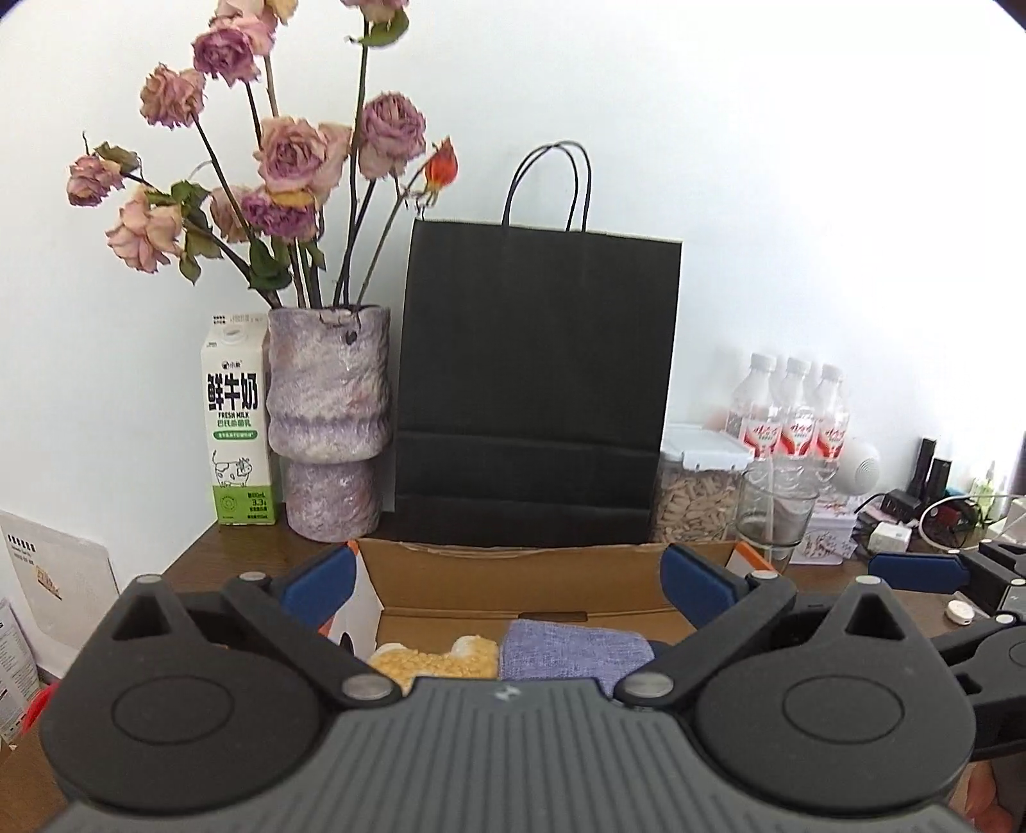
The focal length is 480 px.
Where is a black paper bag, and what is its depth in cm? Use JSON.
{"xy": [536, 354], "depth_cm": 43.3}
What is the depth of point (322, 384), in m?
0.415
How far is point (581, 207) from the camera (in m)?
0.498
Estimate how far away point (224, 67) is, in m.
0.226
